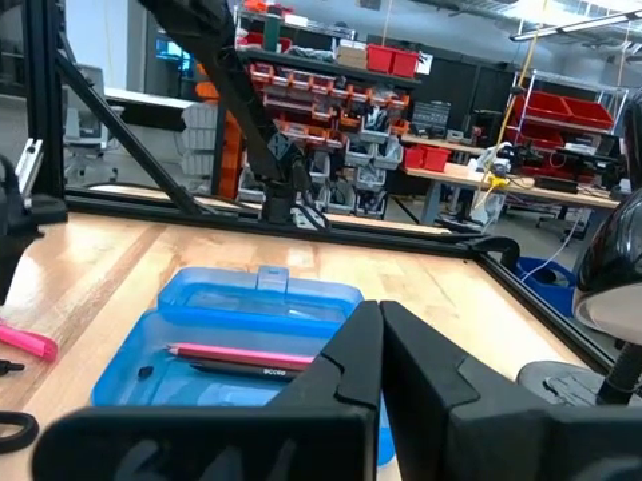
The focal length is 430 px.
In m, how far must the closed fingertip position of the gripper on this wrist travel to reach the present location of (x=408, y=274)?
0.555

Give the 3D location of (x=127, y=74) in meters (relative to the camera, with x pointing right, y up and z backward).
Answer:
(-1.663, 1.436, -3.768)

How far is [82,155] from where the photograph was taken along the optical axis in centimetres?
339.4

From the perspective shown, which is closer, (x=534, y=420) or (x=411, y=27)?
(x=534, y=420)

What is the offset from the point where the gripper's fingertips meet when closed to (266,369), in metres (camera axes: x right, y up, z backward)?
(-0.060, -0.091, -0.261)

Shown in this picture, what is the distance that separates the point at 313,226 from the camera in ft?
2.413

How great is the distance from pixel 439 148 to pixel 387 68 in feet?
1.665

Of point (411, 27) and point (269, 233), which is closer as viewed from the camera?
point (269, 233)

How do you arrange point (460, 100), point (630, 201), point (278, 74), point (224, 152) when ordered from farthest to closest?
point (460, 100), point (224, 152), point (278, 74), point (630, 201)

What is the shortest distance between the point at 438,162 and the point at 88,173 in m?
2.648

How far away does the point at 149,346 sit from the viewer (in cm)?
36.9

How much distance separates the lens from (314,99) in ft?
7.153

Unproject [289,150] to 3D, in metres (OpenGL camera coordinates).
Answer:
(-0.049, 0.144, -0.693)

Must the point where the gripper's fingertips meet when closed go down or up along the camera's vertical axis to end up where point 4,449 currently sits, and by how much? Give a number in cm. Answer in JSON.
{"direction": "down", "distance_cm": 10.9}

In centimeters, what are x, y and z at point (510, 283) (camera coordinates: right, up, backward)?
(28.9, -6.6, -65.0)

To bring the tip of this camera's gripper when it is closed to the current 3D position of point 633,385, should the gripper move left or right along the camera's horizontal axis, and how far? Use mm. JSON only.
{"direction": "right", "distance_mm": 253}

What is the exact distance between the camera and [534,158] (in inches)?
113.51

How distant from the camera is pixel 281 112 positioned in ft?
7.307

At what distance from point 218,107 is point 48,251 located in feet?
6.968

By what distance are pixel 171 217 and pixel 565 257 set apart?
3295 mm

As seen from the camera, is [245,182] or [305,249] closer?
[305,249]

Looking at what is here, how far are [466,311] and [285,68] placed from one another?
1.936m

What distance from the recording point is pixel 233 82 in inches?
22.18

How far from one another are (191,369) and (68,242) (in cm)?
32.1

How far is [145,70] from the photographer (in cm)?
380.6

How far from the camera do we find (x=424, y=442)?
0.067 meters

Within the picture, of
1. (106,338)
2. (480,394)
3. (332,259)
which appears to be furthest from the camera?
(332,259)
